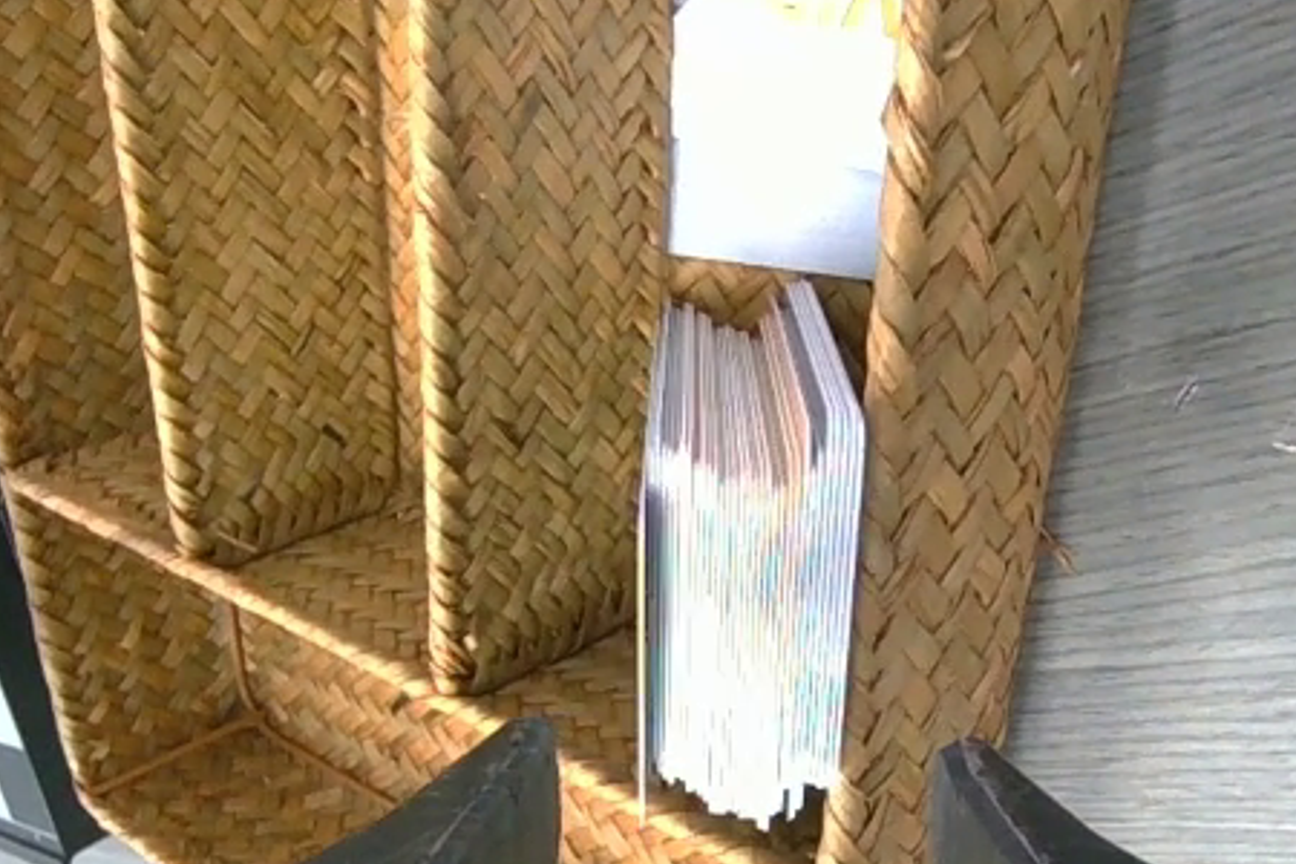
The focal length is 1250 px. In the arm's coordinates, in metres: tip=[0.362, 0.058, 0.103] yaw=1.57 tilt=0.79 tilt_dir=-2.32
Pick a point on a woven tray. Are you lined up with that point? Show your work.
Woven tray: pixel (298, 125)
Where the gripper would land if lowered straight down: (884, 659)
Gap right in the picture ≈ -0.164 m
Gap up in the picture ≈ 0.069 m
Picture right, in the arm's axes = (cos(yaw), sin(yaw)) = (cos(1.57), sin(1.57)) = (0.001, 1.000)
Picture up, in the arm's axes = (-sin(yaw), cos(yaw)) = (-1.000, 0.001)
Move = gap right × picture right + gap up × picture up = -0.164 × (0.001, 1.000) + 0.069 × (-1.000, 0.001) = (-0.069, -0.164) m
Target = tip + move = (0.362, 0.058) + (-0.069, -0.164) = (0.293, -0.106) m
Length of the move = √((-0.069)² + (-0.164)²) = 0.178 m
Lined up (within 0.02 m)? 0.178 ≥ 0.02, so no
